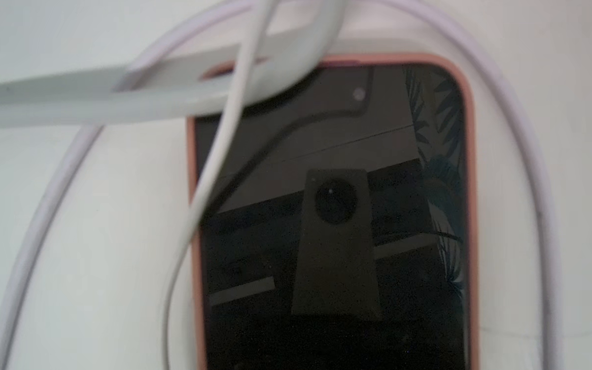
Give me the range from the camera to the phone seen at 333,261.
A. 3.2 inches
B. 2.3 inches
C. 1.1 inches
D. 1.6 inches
A
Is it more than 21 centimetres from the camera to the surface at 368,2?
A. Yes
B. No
B
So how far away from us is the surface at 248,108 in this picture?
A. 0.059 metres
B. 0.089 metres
B
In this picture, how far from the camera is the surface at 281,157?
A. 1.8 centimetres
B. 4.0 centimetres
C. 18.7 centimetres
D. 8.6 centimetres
D
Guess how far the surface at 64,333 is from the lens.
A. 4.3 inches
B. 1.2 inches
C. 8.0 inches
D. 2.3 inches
A
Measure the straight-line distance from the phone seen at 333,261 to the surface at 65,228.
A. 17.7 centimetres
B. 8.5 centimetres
B
